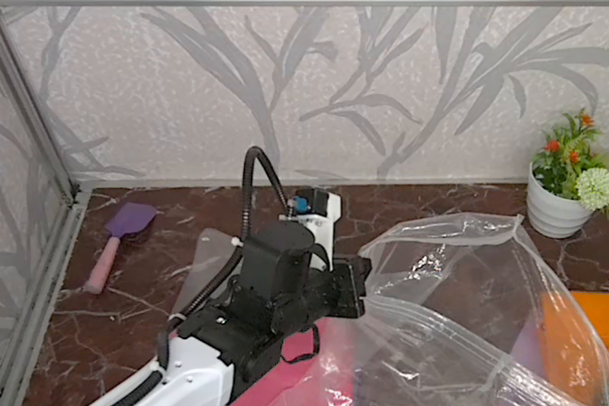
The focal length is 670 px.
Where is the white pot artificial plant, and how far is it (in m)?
(569, 180), 1.039 m
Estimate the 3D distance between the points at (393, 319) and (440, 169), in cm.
51.4
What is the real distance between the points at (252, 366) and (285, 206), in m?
0.195
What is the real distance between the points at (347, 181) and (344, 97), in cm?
18.2
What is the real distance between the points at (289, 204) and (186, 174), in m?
0.605
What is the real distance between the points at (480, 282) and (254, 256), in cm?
55.5
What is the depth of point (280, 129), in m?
1.188
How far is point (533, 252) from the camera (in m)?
0.831
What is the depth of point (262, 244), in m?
0.623
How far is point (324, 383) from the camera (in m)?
0.882
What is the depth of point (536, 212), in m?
1.122
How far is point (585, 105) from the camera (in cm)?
115.4
